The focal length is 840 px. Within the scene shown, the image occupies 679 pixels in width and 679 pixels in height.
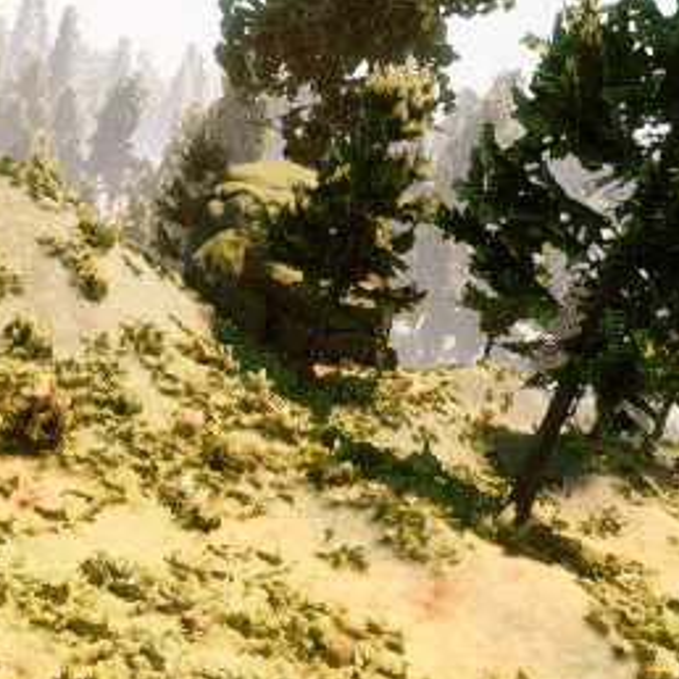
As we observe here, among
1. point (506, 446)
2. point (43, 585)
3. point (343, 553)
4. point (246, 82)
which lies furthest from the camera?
point (246, 82)

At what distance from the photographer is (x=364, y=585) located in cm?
972

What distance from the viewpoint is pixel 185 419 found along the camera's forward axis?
1137cm

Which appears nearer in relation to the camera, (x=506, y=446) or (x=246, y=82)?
(x=506, y=446)

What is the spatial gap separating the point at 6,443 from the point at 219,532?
9.17ft

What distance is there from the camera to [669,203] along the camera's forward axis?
11567 mm

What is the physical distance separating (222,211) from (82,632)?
587 inches

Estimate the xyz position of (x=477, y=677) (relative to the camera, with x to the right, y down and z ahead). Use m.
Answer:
(1.41, 3.50, 8.45)

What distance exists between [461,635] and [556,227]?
6.66 m

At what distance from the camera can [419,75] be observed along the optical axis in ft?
55.8

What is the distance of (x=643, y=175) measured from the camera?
1252cm

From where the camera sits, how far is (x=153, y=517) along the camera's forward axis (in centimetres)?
955

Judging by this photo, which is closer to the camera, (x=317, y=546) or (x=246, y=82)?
(x=317, y=546)

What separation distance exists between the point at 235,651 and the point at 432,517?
13.3 feet

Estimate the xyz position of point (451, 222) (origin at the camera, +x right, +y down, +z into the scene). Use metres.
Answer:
(1.81, -1.86, 15.59)

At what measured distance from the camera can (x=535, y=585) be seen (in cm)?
981

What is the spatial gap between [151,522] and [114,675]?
3110 millimetres

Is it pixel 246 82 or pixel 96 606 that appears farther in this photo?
pixel 246 82

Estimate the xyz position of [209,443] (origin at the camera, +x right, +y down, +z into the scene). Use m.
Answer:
(-1.81, 1.45, 11.31)

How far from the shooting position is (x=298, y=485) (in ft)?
37.1

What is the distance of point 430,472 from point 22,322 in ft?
20.0

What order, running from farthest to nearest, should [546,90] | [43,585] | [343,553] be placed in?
[546,90] → [343,553] → [43,585]

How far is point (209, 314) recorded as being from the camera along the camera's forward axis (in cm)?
1767
